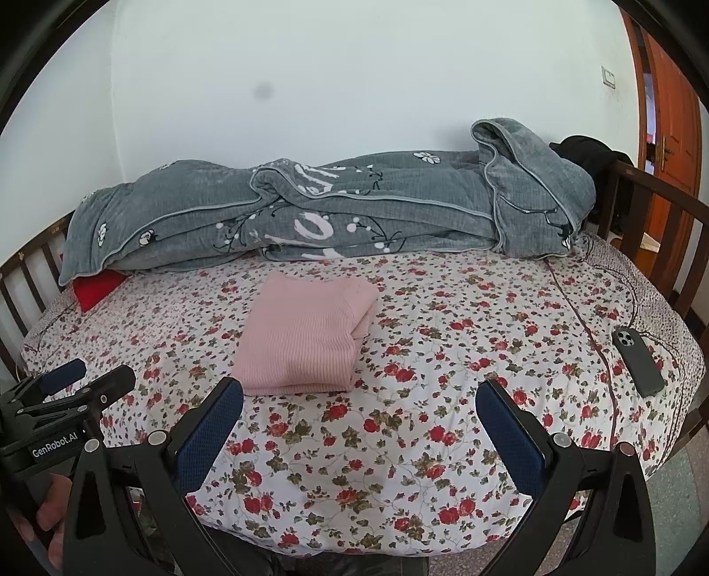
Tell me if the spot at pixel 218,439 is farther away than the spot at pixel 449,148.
no
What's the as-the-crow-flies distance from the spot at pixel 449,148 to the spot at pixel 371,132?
approximately 27.5cm
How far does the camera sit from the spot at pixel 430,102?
approximately 71.9cm
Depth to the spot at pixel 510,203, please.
approximately 55.3cm
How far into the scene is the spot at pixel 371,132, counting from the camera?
approximately 79.6cm
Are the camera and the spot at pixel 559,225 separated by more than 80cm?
no
